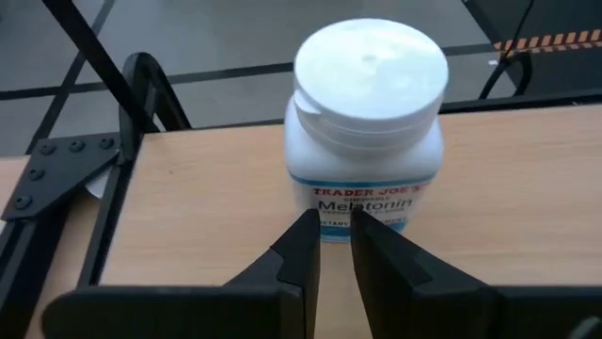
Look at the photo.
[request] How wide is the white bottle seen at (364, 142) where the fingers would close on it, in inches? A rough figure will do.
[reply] 2 in
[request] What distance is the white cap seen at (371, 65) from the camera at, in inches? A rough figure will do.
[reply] 3 in
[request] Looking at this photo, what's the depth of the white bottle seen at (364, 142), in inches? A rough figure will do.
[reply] 3 in
